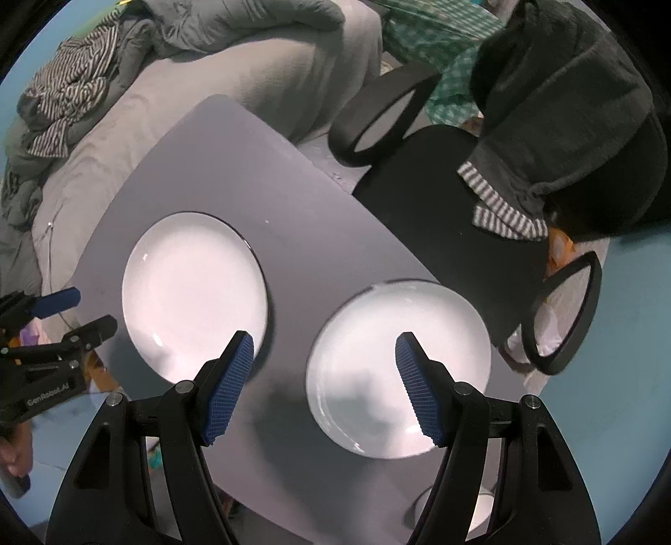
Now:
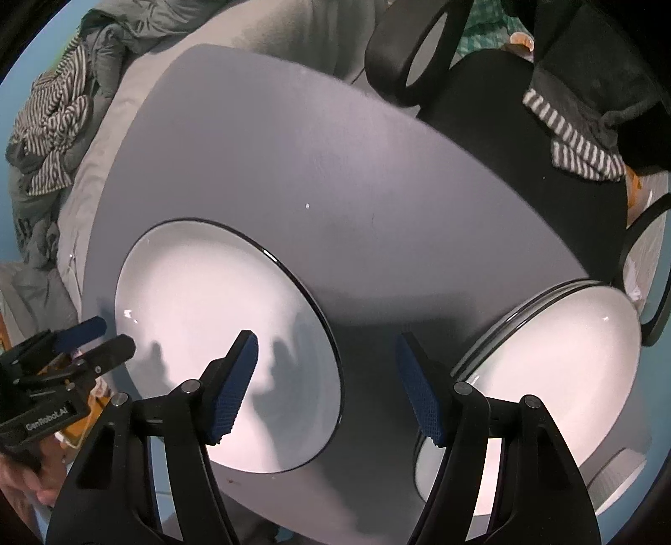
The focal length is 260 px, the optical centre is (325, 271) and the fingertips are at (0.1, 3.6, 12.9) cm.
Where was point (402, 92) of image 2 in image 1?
[351, 157]
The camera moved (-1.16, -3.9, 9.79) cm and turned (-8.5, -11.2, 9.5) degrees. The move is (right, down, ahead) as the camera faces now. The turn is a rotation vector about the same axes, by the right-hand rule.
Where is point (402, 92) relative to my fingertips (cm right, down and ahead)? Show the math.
Match in image 1: (351, 157)
Lens distortion: too large to triangulate
Depth by eye ≈ 21.6 cm
Right of the camera ≈ 8.0 cm
Down from the camera ≈ -18.7 cm
From the fingertips = (right, down, depth) - fingertips = (8.0, -18.7, 21.6) - (0.1, 3.6, 12.9) = (7.9, -22.3, 8.7) cm
Would the fingertips close on that exact spot? no
